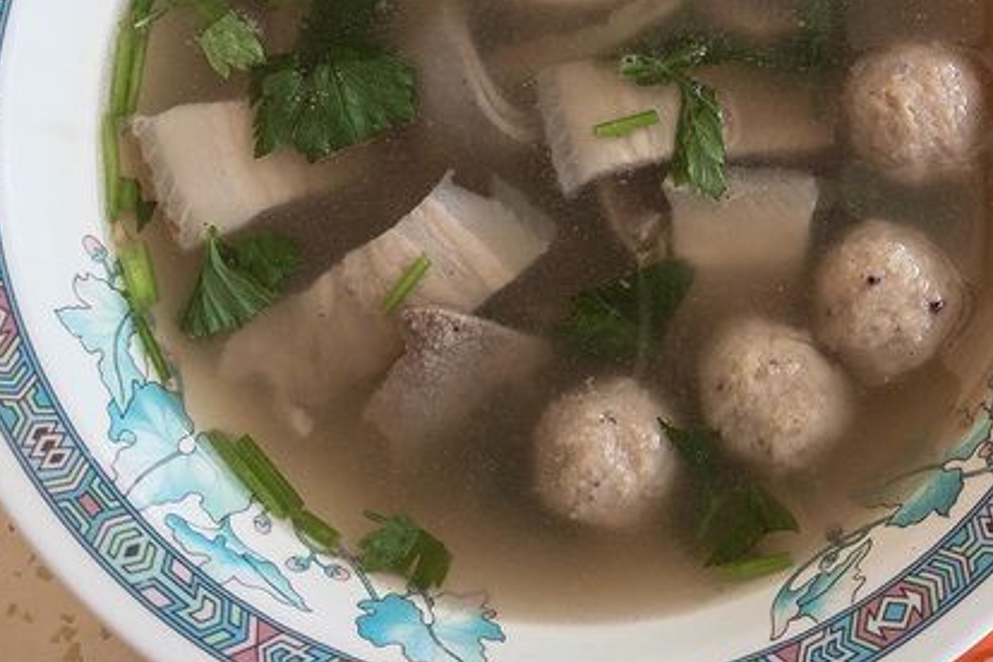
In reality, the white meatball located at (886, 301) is 3cm wide.
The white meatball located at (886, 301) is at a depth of 39cm.
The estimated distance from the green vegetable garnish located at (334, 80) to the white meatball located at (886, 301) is 11cm.
